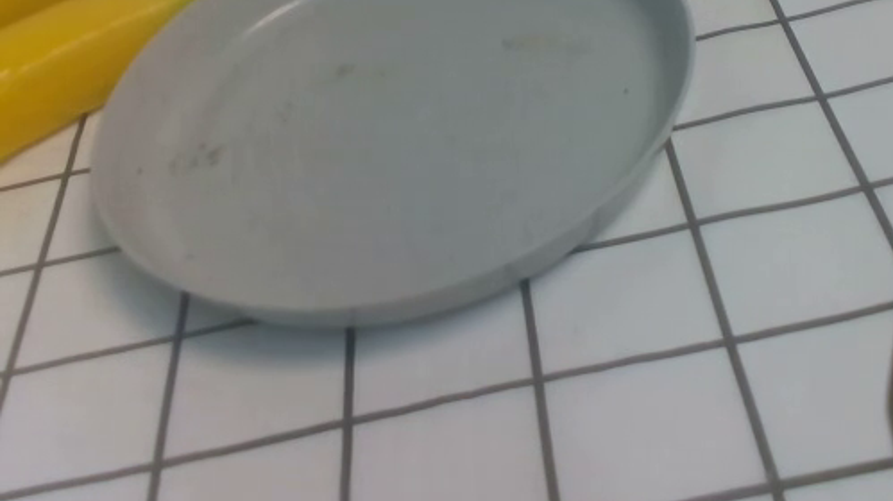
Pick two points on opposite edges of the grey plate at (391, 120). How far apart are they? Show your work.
Actual size ≈ 18.8 cm
Opposite edges: (98, 211), (690, 24)
Apparent size = sqrt((690 - 98)^2 + (211 - 24)^2) = 621 px
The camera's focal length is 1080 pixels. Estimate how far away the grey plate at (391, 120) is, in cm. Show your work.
Distance from the camera = focal length * actual size / apparent size = 1080 * 18.8 / 621 = 32.7 cm
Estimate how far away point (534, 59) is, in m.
0.363
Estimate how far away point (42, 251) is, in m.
0.342
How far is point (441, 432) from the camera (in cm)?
26.9
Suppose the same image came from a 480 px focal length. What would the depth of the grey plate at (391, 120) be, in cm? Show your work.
Distance from the camera = focal length * actual size / apparent size = 480 * 18.8 / 621 = 14.5 cm
